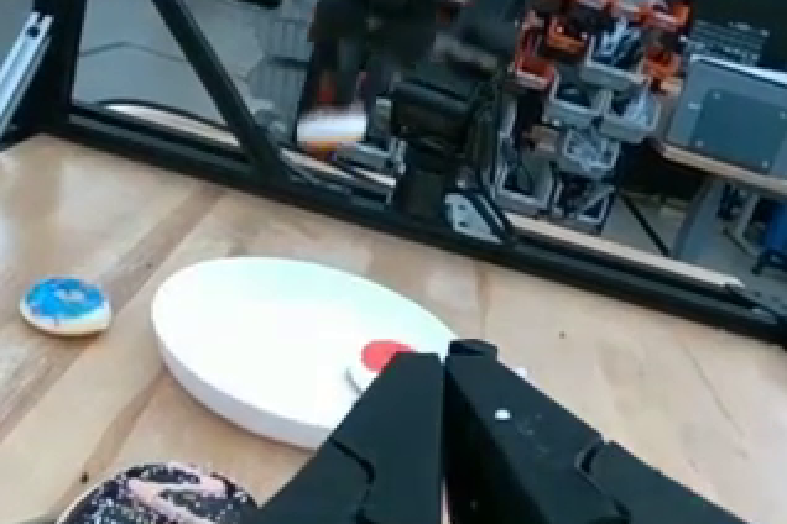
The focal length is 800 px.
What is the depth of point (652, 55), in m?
2.150
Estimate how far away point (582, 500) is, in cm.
6.4
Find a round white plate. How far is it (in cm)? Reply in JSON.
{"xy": [266, 320], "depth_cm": 49.5}
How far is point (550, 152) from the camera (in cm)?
223.3
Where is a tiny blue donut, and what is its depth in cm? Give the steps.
Location: (68, 307)
Endpoints: (21, 306), (110, 306)
Size in the image = 110 - 21 = 89 px
Physical size ≈ 4.7 cm
Distance from the camera = focal length * physical size / size in the image = 800 * 4.7 / 89 = 42.2 cm
